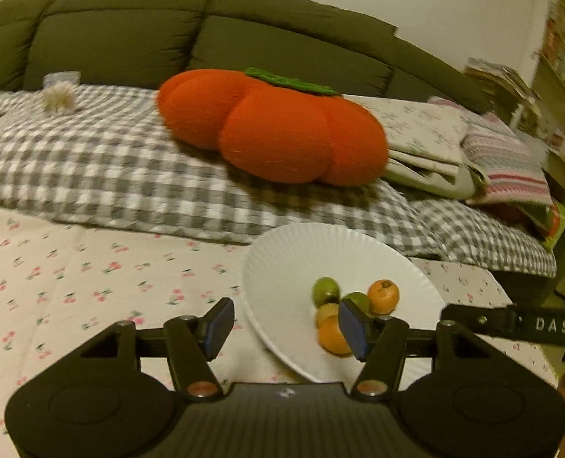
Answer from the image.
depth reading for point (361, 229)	36.5 centimeters
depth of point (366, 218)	38.0 centimeters
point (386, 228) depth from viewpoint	38.1 centimeters
